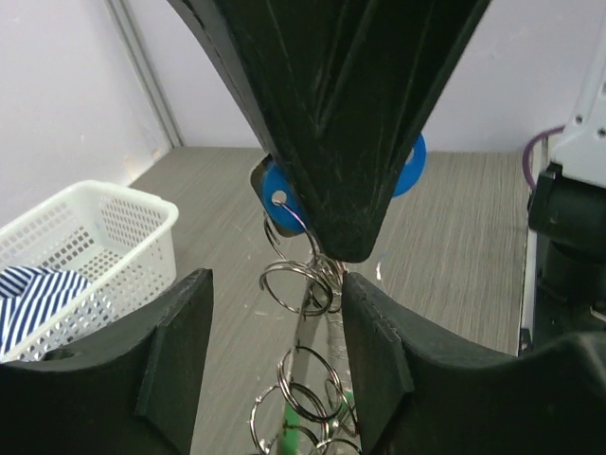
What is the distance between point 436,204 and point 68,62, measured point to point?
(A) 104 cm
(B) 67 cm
B
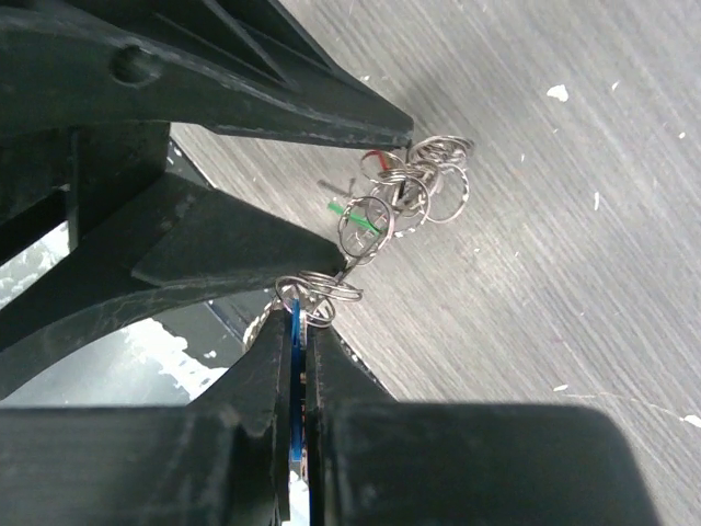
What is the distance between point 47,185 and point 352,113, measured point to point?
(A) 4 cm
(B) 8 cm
B
